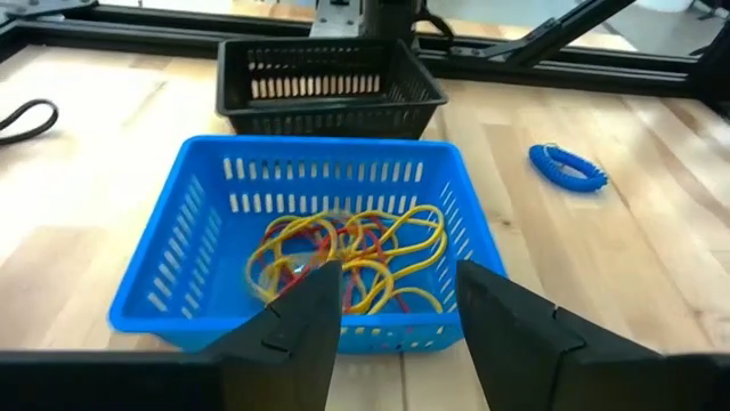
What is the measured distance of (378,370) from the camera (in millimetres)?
180

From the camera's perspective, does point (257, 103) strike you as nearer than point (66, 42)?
Yes

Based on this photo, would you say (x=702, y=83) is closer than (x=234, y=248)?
No

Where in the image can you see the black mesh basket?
[331,85]

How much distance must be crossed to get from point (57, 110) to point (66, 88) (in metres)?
0.060

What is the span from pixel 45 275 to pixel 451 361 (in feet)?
0.727

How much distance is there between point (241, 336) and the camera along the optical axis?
0.062 meters

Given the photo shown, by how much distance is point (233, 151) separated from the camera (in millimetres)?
203

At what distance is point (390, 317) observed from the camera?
0.459ft

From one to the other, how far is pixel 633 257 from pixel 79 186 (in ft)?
1.229

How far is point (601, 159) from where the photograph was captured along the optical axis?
0.321m

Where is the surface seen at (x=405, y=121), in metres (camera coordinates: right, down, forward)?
(0.027, -0.063, 0.268)

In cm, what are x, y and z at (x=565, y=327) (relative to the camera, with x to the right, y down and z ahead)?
(3.6, 2.1, 6.6)

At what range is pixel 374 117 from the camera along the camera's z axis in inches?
10.11

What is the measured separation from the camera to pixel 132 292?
0.136 m

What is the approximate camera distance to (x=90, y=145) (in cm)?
27.4

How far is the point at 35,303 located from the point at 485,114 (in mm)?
357

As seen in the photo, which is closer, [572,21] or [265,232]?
[265,232]
